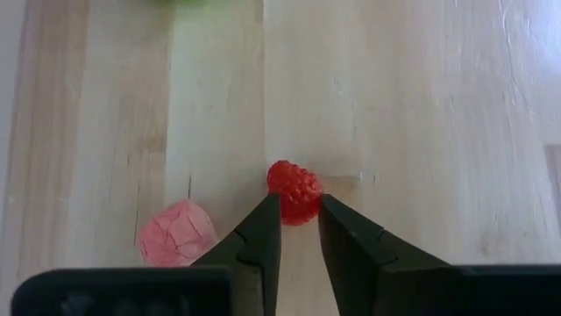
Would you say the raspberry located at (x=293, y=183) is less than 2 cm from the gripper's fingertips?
yes

